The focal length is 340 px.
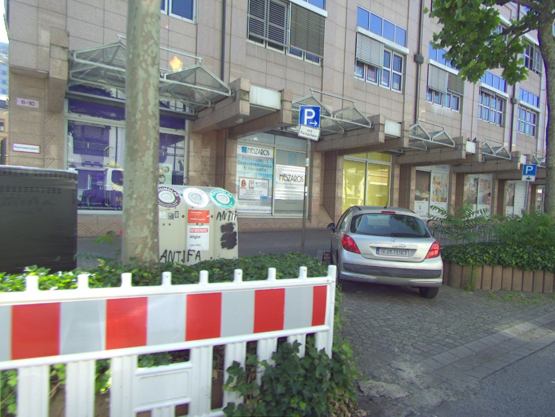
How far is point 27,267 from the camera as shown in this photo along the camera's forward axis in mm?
4230

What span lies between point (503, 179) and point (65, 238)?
91.4 ft

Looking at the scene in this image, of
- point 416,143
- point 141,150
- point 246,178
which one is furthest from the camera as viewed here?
point 416,143

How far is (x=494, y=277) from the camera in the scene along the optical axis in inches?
268

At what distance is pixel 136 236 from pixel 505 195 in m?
29.0

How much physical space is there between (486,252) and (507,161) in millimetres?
14272

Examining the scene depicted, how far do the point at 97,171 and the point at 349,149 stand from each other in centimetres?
961

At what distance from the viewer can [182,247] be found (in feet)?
18.1

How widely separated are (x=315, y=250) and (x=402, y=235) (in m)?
3.74

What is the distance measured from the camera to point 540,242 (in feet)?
22.6

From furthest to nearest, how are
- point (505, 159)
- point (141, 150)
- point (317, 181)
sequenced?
point (505, 159)
point (317, 181)
point (141, 150)

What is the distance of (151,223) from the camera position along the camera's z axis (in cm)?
274

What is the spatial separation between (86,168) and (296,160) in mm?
8138

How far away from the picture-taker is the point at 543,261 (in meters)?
6.50

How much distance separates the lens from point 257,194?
13.1m

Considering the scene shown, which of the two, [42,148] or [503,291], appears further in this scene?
[42,148]

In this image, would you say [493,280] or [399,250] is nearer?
[399,250]

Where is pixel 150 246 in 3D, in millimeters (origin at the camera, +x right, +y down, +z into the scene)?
(-1028, 296, 2710)

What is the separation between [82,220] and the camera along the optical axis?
9447 mm

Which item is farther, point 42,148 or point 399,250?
point 42,148

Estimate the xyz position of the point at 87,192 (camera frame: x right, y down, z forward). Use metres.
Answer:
(-5.78, -0.48, 10.19)

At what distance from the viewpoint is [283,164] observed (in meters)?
13.7

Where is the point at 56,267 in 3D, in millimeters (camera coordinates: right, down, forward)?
(-2908, 740, 4363)
